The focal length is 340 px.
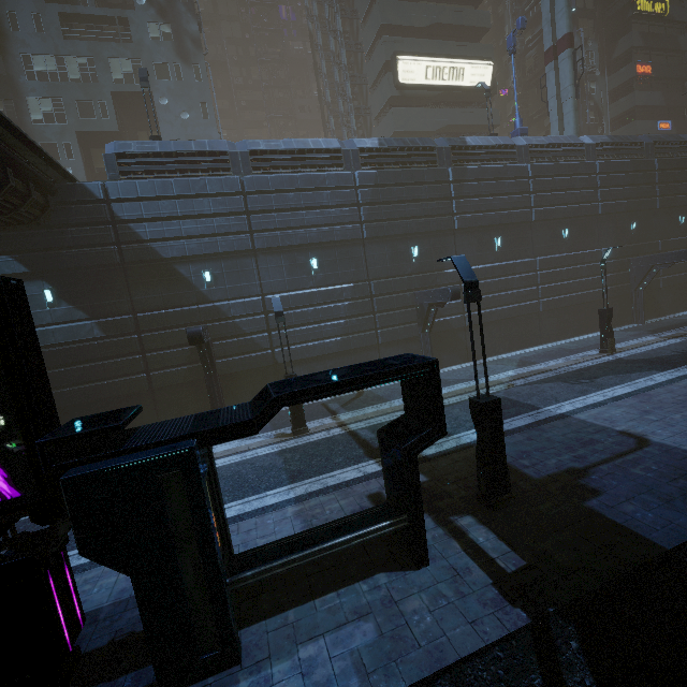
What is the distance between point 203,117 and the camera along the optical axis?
95.8ft

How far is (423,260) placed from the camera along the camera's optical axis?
67.5ft

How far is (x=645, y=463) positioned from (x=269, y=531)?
9295mm

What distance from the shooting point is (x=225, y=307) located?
56.4 feet

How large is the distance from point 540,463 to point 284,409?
12.0m

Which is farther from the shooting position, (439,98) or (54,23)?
(439,98)

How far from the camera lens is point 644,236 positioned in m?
26.0

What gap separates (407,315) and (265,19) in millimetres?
58718

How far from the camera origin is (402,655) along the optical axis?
16.0 ft

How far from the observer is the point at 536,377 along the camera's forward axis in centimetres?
1669

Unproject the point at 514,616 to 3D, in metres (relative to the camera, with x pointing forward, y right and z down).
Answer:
(5.16, 2.57, 4.11)

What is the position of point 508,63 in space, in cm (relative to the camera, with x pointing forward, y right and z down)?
(4462, 2141, -3633)

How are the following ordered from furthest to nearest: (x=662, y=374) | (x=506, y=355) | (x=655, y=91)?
(x=655, y=91) → (x=506, y=355) → (x=662, y=374)

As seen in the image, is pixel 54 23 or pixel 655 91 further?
pixel 655 91

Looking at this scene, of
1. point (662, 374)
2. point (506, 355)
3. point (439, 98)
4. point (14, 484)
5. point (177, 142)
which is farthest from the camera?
point (439, 98)

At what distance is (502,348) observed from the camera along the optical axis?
897 inches

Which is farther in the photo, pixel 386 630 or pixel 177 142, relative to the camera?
pixel 177 142

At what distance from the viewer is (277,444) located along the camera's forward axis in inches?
523

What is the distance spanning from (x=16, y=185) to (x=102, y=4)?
103 feet

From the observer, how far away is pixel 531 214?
74.2 ft

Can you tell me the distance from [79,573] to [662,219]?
127ft

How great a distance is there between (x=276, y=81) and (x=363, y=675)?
68.1 metres

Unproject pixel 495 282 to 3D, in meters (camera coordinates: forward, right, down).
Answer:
(21.98, 9.72, -3.88)
